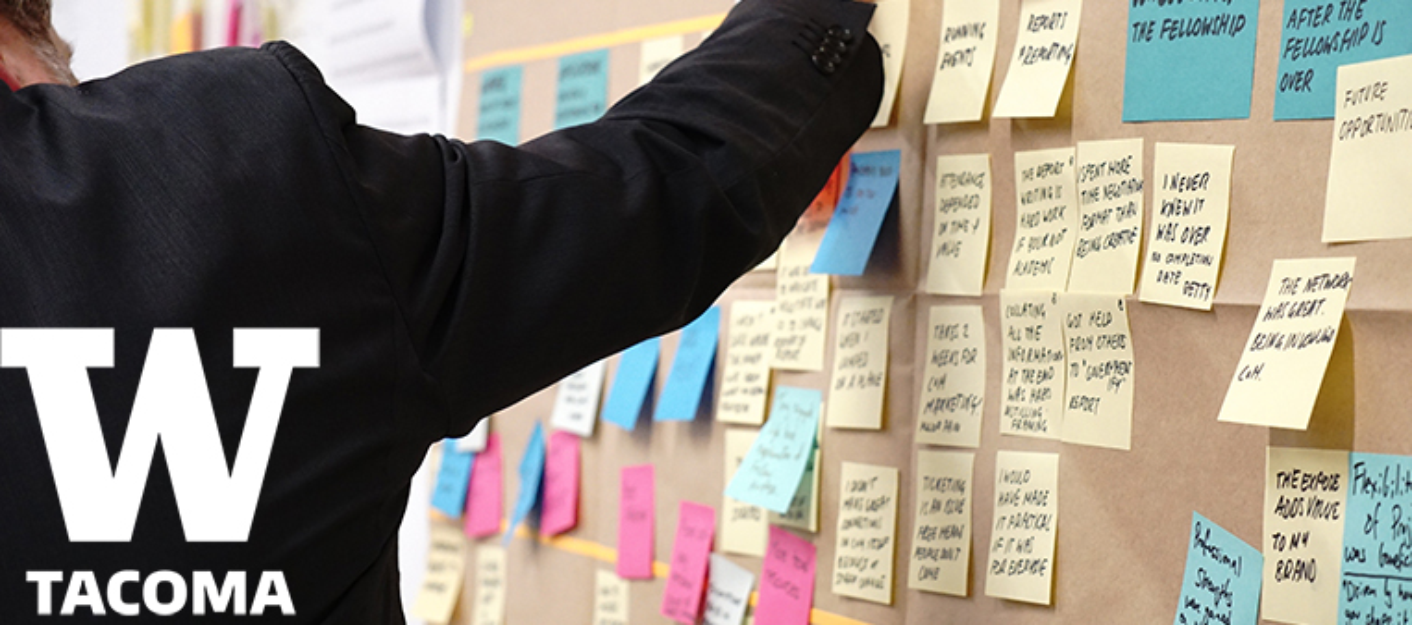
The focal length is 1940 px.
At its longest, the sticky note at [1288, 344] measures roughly 0.13 m.
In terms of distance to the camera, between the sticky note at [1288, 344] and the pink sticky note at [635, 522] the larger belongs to the pink sticky note.
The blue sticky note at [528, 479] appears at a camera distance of 2.06 m.
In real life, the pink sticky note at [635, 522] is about 0.11 m long.
